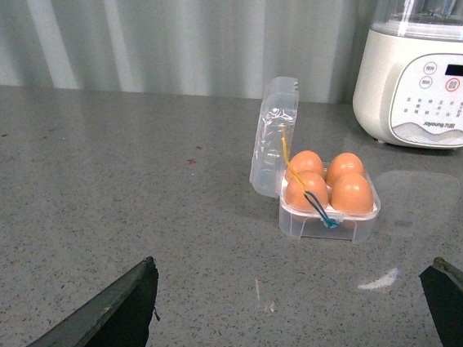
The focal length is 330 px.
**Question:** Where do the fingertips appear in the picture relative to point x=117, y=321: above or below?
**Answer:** Above

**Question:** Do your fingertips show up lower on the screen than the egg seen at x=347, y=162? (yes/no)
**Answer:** Yes

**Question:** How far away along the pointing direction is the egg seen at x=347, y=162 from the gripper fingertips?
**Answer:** Roughly 24.4 cm

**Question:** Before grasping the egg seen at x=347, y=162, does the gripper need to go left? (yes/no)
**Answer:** No

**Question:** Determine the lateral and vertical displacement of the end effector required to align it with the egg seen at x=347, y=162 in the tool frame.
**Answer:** 8.4 cm to the right, 6.9 cm down

